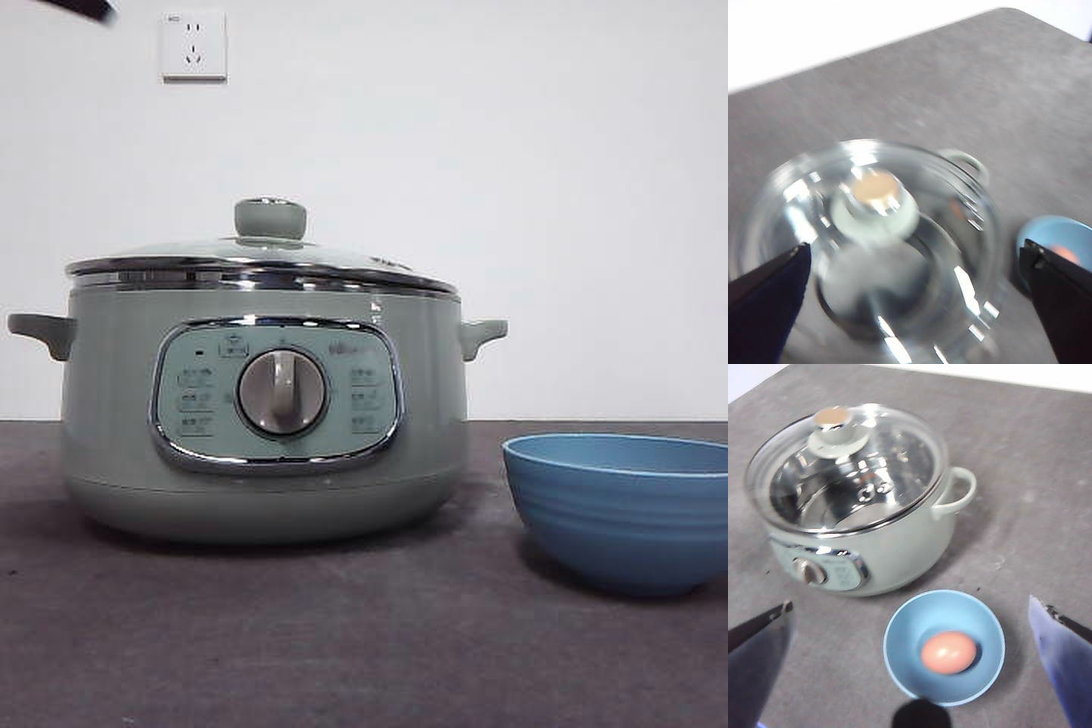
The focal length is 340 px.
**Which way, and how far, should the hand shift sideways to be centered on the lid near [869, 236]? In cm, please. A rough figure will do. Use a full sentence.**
The arm's lateral step to align the jaws with the lid near [869, 236] is 4 cm to the left.

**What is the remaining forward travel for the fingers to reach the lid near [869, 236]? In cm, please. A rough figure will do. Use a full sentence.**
The remaining forward travel before the fingers are even with the lid near [869, 236] is 13 cm.

